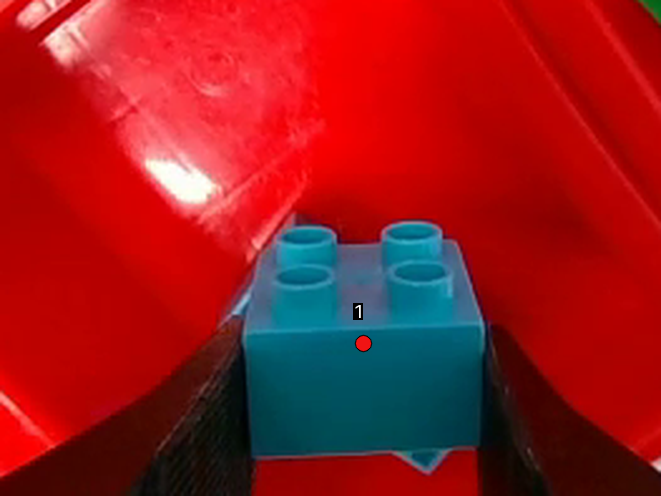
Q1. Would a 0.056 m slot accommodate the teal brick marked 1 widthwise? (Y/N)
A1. Y

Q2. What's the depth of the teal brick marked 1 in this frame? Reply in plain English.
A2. 0.12 m.

